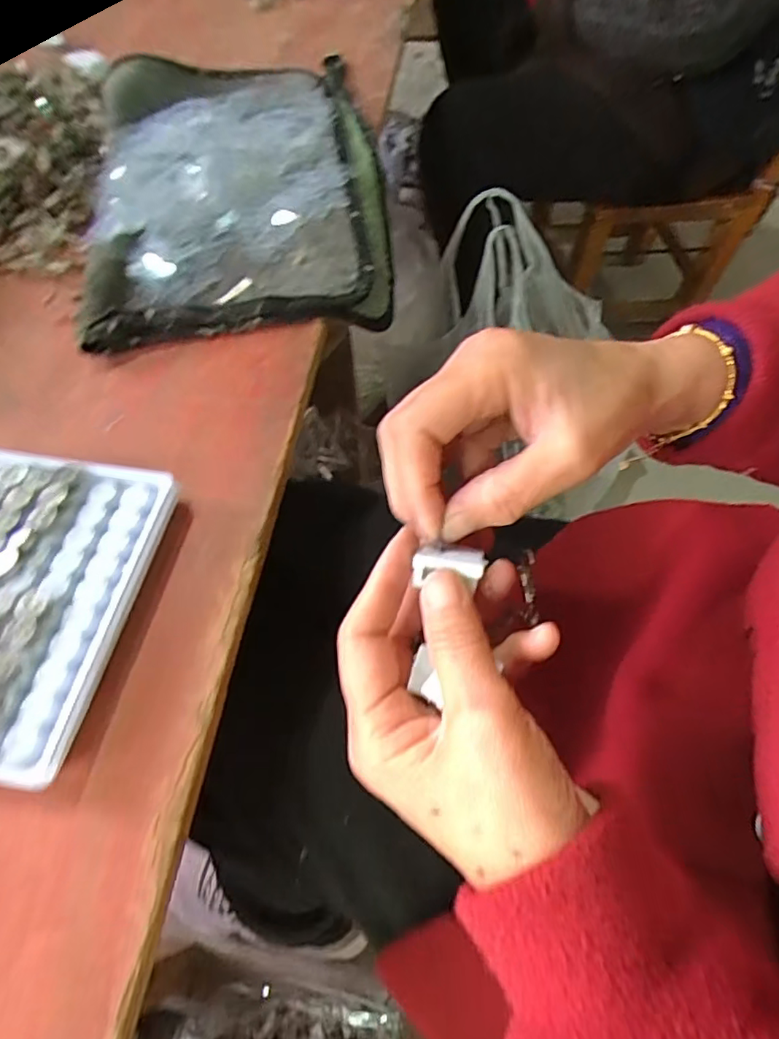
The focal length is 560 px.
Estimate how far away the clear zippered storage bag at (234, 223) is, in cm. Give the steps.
Edges: (91, 221), (389, 221)
True size: about 20.7 cm
Apparent size = 389 - 91 = 298 px
Depth = focal length * true size / apparent size = 560 * 20.7 / 298 = 38.9 cm
